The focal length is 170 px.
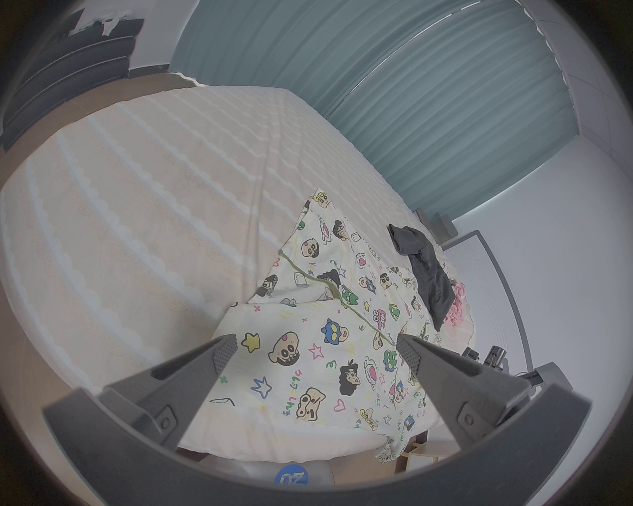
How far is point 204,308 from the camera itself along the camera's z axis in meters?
0.17

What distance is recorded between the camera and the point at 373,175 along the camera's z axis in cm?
98.6

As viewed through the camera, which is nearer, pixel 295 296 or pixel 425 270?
pixel 295 296

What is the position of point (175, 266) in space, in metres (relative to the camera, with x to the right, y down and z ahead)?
(-0.161, 0.015, 0.161)

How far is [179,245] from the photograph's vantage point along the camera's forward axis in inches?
6.83

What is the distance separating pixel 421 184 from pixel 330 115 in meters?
1.04

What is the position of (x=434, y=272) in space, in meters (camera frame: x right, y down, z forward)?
(0.495, 0.081, 0.627)

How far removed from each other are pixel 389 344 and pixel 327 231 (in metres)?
0.29

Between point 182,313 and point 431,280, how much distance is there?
0.75 m

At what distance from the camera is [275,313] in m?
0.20

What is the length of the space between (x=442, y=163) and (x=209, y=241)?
1.82m

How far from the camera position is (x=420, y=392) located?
1.043 ft

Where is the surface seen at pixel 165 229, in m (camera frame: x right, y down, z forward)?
(-0.186, -0.029, 0.167)

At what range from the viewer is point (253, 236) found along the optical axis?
24.7 cm

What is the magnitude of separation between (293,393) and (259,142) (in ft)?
1.66

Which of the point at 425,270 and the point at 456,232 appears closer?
the point at 425,270

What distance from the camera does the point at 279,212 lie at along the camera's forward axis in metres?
0.31

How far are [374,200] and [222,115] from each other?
66.3 centimetres

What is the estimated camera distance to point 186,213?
194 millimetres

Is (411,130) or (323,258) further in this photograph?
(411,130)

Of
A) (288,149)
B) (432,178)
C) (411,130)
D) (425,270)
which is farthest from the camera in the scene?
(432,178)

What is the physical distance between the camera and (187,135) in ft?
0.80

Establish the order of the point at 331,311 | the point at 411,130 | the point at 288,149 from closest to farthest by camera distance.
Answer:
1. the point at 331,311
2. the point at 288,149
3. the point at 411,130
